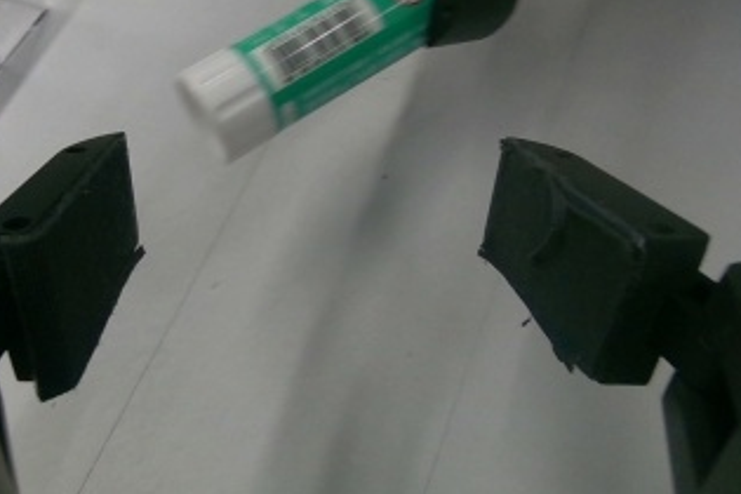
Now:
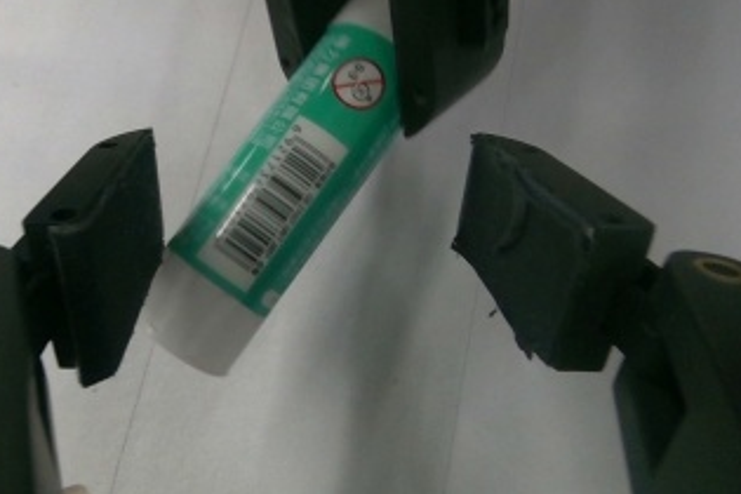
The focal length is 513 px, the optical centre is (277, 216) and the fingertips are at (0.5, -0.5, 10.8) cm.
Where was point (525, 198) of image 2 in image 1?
[566, 206]
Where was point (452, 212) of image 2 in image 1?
[479, 219]
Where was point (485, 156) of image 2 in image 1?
[517, 161]
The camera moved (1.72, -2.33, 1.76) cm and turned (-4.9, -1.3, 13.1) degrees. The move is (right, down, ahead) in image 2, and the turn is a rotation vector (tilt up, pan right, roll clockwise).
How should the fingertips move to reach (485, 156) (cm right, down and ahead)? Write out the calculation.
Same point in image 1: (517, 161)
Lens distortion: small
With the camera's turn undone = (517, 161) rotated by (4.9, 1.3, -13.1) degrees = (511, 59)
Shift in y = 59 - 156 = -97 px
Pixels from centre = 59 - 216 = -157 px
Depth = (focal length × move down - pixels from centre × move ahead) / shift = (513 × (-2.33) - (-157) × 1.76) / (-97) = (-1195.29 - (-276.32)) / (-97) = -918.97 / (-97) = 9.5 cm
Right of the camera = (x - centre x) × depth / focal length = (485 - 277) × 9.5 / 513 = 3.9 cm
Down from the camera = (y - centre y) × depth / focal length = (156 - 216) × 9.5 / 513 = -1.1 cm
Offset = (right, down, depth) - fingertips = (3.9, -1.1, 9.5) - (0.5, -0.5, 10.8) = (3.4, -0.6, -1.3) cm
Between the fingers? maybe
